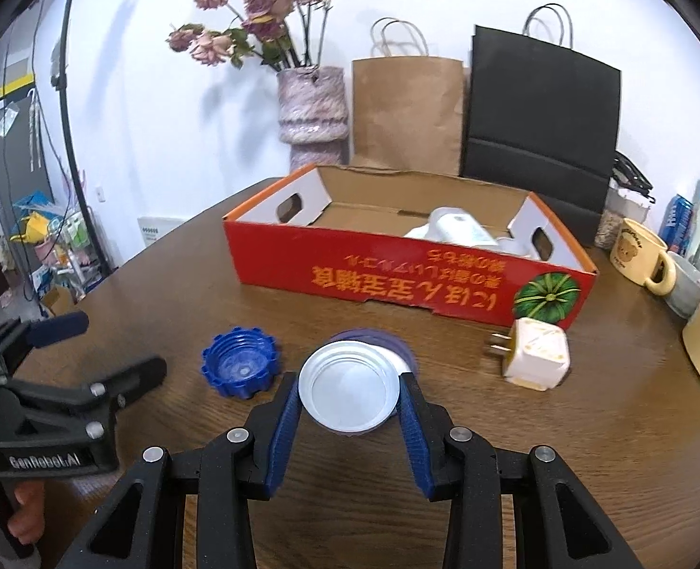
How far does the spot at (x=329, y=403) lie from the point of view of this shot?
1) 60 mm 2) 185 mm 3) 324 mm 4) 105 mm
4
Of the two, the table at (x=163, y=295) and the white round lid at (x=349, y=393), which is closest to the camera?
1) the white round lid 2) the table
1
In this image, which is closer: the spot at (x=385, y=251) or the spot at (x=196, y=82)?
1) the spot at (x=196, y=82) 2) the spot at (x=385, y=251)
2
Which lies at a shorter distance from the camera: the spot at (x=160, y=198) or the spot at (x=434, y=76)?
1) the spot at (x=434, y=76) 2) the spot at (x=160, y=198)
1
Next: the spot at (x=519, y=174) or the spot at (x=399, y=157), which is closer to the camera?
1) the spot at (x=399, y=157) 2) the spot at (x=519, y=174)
2
